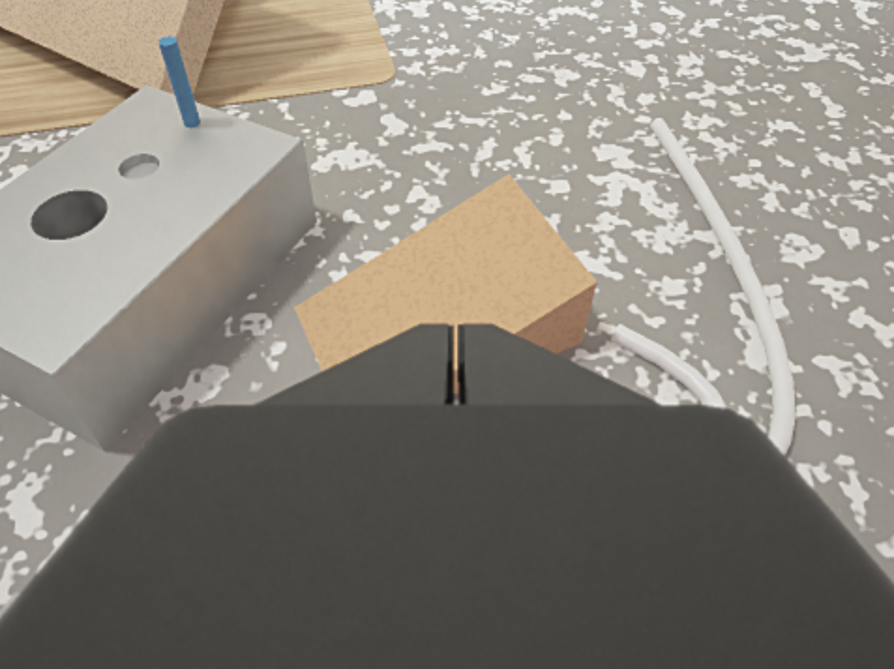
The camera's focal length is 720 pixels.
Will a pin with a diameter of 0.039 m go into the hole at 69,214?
No.
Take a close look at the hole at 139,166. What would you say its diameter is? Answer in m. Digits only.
0.014
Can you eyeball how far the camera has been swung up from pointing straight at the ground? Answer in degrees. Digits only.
38
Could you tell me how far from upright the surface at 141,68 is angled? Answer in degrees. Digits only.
43
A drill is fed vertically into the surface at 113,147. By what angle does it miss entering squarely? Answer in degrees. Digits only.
0
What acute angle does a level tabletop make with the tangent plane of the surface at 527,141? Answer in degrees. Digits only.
0
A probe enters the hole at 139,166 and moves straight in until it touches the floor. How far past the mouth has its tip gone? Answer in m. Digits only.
0.004
